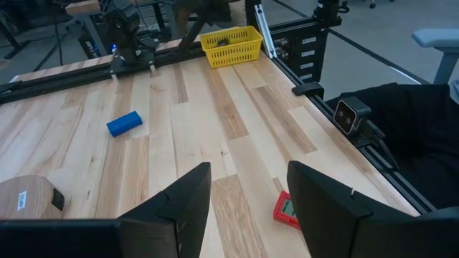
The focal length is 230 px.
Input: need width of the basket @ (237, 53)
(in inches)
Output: Best guess: 5.8 in.
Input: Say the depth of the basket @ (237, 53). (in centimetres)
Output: Somewhere near 60.0 cm.
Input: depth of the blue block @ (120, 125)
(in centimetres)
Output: Depth: 45.1 cm.
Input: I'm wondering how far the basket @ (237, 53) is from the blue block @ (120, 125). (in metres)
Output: Roughly 0.335 m in a straight line.
